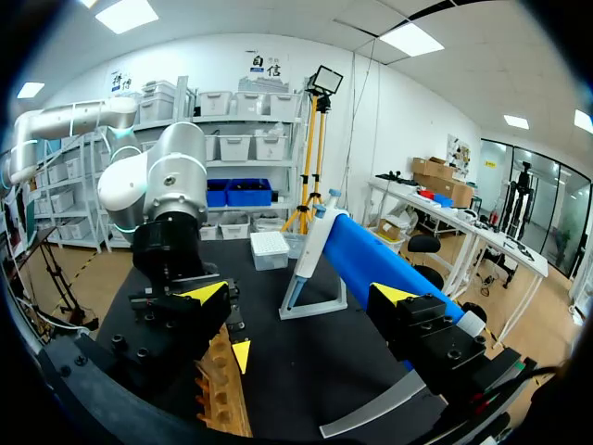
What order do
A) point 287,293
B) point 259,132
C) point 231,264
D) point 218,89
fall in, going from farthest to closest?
point 218,89, point 259,132, point 231,264, point 287,293

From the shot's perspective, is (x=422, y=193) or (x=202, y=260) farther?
(x=422, y=193)

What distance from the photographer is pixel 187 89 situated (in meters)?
1.370

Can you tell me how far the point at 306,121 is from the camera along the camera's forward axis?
1.659m

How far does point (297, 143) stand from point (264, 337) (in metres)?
2.037

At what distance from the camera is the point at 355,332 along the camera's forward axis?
36.6cm

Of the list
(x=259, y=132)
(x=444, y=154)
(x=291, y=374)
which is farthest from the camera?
(x=444, y=154)

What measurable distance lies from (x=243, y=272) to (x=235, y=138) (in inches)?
51.78

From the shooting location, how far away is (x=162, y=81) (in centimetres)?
114.2

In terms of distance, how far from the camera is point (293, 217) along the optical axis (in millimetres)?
1851

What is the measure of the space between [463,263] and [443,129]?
2964 mm

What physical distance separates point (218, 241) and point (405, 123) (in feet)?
10.426

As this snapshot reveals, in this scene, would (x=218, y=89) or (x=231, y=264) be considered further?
(x=218, y=89)

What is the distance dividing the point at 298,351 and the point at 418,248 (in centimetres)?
127.3

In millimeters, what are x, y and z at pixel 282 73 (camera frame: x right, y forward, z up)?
(-220, 1881, 1715)

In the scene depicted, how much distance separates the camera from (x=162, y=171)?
0.674ft

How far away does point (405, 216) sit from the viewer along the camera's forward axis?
101.23 inches

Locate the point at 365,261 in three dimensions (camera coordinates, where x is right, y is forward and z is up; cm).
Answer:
(7.3, 20.8, -5.1)

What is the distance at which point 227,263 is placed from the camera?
0.578 meters

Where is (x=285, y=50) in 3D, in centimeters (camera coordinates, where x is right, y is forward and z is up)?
(-18.1, 176.3, 205.5)

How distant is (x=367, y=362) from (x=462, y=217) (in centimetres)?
157.0

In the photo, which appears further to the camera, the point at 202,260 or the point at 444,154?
the point at 444,154

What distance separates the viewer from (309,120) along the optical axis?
1.775m
